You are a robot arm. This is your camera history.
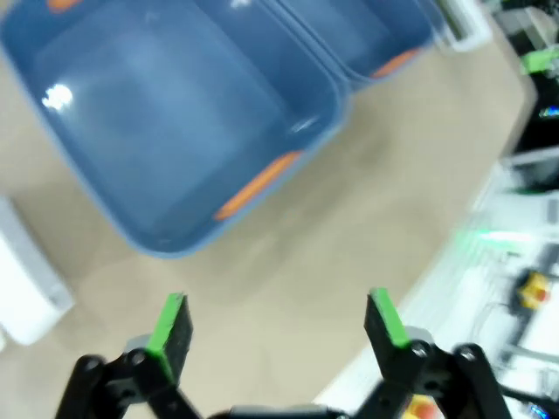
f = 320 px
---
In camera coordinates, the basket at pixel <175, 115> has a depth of 29.2 cm.
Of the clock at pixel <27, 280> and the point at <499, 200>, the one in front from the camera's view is the clock at pixel <27, 280>.
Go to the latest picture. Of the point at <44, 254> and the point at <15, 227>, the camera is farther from the point at <44, 254>.
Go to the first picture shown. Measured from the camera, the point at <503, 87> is 52.0 cm away.
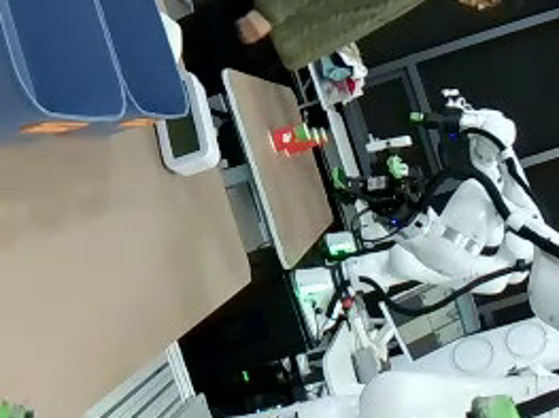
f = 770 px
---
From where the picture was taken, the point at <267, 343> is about 206.7 cm away.
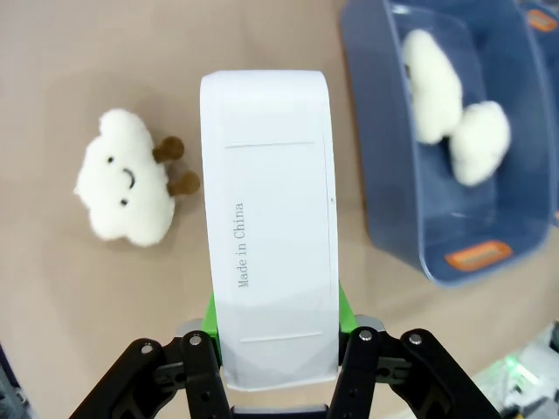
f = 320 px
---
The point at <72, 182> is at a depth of 23.5 cm.
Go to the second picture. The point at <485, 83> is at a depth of 464.0 cm.
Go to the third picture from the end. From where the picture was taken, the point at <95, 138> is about 26.2 cm away.
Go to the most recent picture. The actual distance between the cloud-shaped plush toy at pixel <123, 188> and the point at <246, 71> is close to 14.1 cm.
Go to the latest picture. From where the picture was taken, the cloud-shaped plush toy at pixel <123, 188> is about 20.7 cm away.
